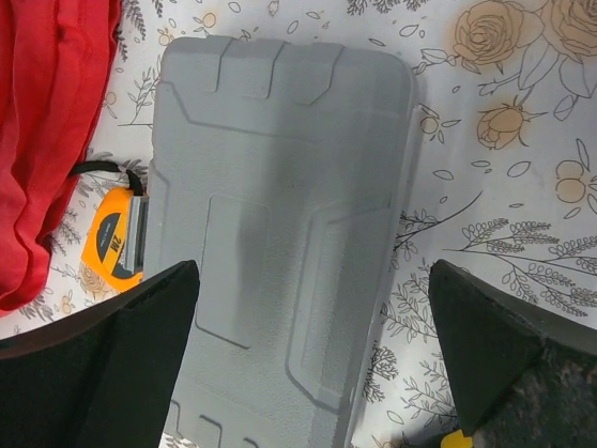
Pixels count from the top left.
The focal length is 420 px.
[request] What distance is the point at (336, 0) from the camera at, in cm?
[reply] 19.9 centimetres
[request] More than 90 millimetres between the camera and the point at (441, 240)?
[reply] Yep
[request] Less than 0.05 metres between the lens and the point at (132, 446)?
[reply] Nope
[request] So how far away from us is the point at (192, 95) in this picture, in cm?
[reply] 18.5 centimetres
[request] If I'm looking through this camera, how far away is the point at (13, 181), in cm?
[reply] 28.1 centimetres
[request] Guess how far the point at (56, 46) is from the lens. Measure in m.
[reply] 0.271 metres
